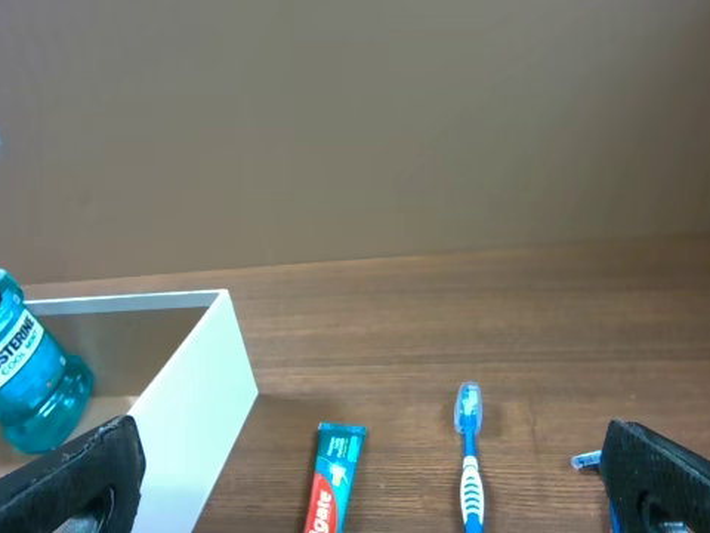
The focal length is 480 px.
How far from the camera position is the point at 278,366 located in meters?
0.445

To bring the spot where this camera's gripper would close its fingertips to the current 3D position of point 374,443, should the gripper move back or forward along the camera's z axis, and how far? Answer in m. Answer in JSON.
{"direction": "forward", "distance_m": 0.248}

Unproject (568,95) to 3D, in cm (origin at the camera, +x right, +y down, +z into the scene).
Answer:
(23.5, -18.8, 51.1)

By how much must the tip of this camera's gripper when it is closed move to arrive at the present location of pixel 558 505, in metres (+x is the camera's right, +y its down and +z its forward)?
(0.115, 0.107, 0.181)

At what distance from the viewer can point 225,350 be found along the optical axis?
0.356 meters

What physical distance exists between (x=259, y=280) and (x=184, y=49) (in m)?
0.279

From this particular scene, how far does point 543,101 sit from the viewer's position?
518 millimetres

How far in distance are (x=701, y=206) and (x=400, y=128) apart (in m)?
0.374

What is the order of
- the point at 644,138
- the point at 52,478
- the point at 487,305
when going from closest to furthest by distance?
1. the point at 52,478
2. the point at 487,305
3. the point at 644,138

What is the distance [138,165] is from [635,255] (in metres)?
0.612

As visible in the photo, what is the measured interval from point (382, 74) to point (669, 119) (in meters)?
0.323

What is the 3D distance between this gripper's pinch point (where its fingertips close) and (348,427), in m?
0.265

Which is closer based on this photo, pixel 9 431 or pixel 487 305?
pixel 9 431

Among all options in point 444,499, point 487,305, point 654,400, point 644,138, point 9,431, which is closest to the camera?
point 444,499

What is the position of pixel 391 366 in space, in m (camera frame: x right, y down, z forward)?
(0.032, 0.087, 0.419)

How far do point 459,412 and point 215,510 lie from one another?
0.570 feet

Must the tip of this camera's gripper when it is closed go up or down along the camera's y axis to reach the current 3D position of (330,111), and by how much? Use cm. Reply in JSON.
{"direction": "up", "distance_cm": 21.3}

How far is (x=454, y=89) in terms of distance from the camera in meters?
0.525

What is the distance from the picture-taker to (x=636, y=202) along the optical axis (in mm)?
555

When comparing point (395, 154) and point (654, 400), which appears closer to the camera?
point (654, 400)

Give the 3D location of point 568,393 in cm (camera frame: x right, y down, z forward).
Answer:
(16.3, 9.7, 35.6)

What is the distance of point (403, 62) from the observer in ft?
1.705

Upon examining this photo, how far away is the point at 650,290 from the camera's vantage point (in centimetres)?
46.2

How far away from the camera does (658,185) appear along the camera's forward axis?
542mm

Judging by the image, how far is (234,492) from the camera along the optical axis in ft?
1.065

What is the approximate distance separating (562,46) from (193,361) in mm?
470

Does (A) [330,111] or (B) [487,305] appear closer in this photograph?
(B) [487,305]
